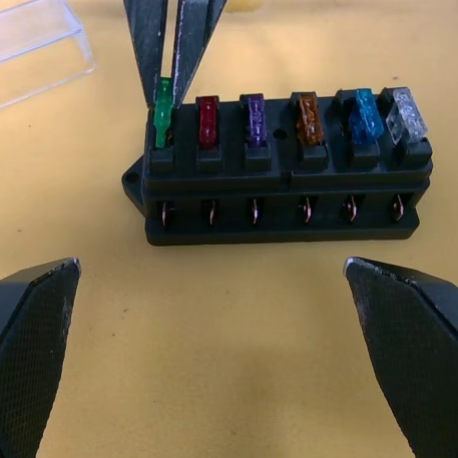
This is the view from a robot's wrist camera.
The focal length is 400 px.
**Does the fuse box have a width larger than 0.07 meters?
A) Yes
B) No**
B)

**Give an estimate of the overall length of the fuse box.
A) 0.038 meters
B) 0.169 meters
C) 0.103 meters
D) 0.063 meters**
C)

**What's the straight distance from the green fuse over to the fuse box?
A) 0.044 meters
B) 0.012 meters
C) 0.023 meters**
A)

